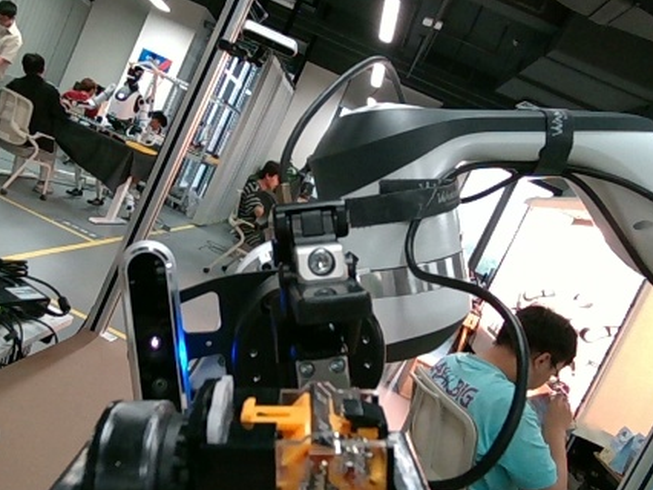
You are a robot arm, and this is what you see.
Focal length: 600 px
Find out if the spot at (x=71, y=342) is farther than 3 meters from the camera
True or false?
False.
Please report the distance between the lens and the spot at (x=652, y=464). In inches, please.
55.4 inches.
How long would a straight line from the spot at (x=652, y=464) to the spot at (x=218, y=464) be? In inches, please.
61.1 inches.
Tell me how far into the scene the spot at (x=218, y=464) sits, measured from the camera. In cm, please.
13.3 centimeters.
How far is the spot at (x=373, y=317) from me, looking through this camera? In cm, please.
28.3 centimeters.
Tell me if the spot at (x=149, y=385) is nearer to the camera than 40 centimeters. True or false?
True.
